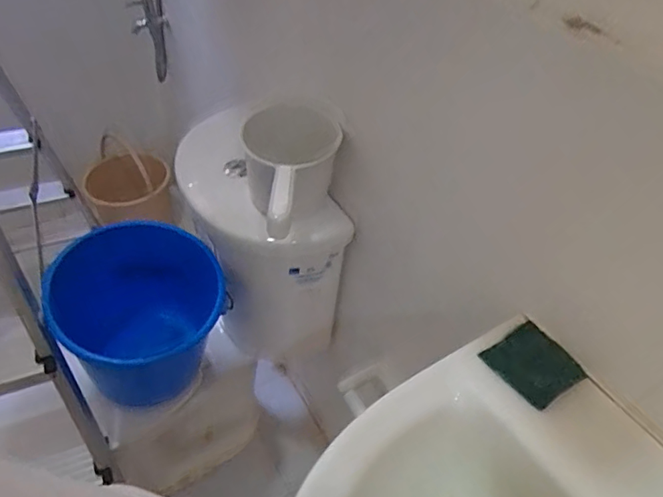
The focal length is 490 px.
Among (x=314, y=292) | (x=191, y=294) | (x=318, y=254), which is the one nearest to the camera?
(x=318, y=254)

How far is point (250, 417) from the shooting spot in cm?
123.6

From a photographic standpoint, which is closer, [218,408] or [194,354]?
[194,354]

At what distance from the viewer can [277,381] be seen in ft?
4.899

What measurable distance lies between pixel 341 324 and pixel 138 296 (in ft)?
1.269

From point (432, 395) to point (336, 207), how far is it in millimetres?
359

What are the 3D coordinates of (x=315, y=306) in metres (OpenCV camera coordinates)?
(-0.029, 0.104, 0.876)

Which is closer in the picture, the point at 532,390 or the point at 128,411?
the point at 532,390

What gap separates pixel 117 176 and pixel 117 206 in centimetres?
10.6

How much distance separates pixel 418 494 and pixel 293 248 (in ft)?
1.257

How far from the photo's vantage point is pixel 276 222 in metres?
0.554

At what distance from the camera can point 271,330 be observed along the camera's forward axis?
928 mm

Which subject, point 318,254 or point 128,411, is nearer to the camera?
point 318,254

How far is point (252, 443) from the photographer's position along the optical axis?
4.177ft

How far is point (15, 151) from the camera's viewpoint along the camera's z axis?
1.043 metres

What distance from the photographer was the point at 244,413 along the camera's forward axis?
4.000 ft

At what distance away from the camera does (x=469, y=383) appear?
463 millimetres

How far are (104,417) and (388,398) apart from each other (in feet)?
2.005

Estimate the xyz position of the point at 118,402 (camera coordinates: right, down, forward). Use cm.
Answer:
(-37.5, 27.1, 84.1)

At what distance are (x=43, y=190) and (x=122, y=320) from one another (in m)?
0.591

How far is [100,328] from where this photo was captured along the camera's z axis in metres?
0.894

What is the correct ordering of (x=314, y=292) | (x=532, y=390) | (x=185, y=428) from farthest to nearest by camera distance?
(x=185, y=428) > (x=314, y=292) > (x=532, y=390)

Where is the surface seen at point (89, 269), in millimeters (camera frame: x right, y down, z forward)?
(-412, 36, 810)
